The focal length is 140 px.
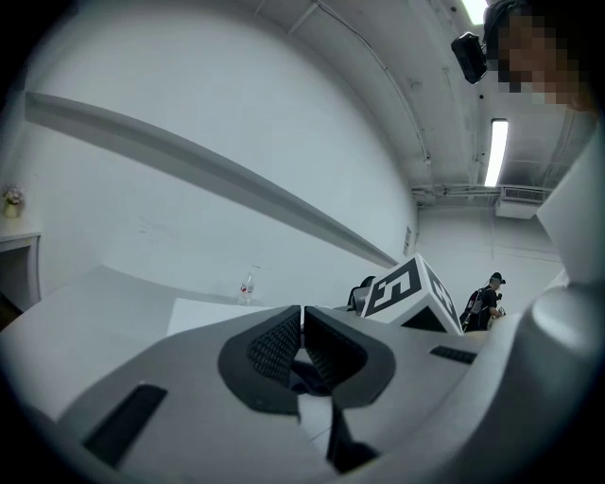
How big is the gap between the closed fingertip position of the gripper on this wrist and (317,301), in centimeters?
125.1

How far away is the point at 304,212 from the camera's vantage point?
3.504ft

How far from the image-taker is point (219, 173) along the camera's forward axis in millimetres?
699

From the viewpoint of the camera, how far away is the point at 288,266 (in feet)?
3.40

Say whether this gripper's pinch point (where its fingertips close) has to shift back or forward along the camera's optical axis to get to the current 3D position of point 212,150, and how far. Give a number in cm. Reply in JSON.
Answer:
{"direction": "forward", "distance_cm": 43.6}

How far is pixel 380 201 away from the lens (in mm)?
1523

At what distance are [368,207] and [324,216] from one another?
0.61m

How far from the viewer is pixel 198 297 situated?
0.66 meters

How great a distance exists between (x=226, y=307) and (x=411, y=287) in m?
0.31

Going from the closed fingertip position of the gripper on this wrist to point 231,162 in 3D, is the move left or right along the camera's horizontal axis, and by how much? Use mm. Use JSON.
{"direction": "left", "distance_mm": 361}

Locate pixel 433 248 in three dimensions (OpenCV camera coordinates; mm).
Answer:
(2809, 191, 2404)

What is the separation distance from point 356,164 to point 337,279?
113.2 centimetres

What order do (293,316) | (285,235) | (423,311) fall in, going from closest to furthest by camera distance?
(423,311) → (293,316) → (285,235)

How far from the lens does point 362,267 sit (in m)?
1.62

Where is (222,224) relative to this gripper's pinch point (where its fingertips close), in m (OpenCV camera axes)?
(-0.457, -0.137, 0.639)

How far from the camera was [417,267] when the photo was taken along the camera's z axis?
0.317ft

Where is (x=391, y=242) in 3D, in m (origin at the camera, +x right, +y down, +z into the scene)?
(1.283, 0.046, 1.835)

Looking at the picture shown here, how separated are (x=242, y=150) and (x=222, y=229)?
17.30 inches

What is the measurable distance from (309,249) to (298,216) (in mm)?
282

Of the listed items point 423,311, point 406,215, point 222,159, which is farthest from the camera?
point 406,215

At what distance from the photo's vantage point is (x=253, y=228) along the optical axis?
2.815 feet

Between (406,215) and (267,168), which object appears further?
(406,215)

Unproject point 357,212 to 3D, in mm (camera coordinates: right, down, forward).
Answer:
(515, -249, 1247)

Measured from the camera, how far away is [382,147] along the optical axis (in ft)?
4.99

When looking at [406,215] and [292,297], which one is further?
[406,215]

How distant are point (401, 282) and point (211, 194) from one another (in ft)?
2.87

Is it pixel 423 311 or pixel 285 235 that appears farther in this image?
pixel 285 235
